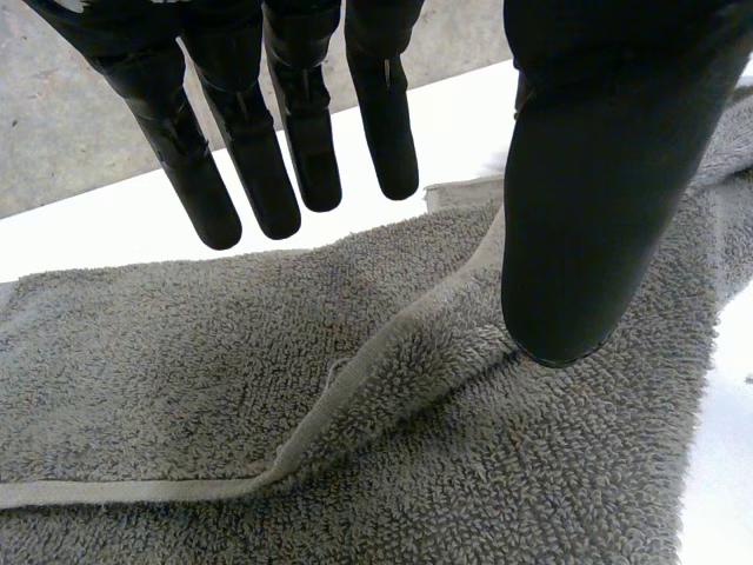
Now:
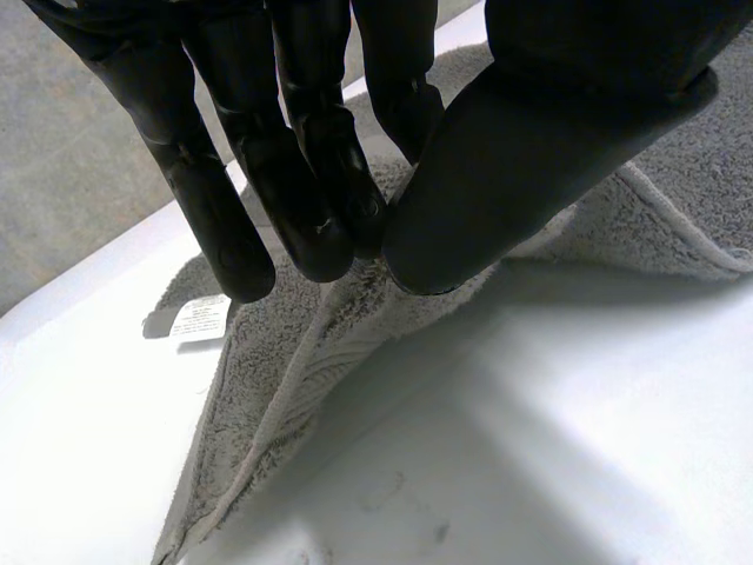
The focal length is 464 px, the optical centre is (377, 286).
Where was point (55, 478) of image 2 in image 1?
out of view
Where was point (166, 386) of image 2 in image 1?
out of view
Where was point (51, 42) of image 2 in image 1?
out of view
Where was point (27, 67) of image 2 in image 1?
out of view
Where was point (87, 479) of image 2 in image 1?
out of view
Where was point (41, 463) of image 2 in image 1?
out of view
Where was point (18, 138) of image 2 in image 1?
out of view
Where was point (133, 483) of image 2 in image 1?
out of view
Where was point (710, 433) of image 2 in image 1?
out of view
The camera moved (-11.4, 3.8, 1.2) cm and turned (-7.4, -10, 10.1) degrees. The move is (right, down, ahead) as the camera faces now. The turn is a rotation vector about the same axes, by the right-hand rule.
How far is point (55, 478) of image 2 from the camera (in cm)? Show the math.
In image 1: out of view, so can't triangulate
Depth ≈ 26.0 cm
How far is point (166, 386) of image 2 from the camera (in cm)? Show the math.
In image 1: out of view, so can't triangulate
Depth ≈ 27.8 cm
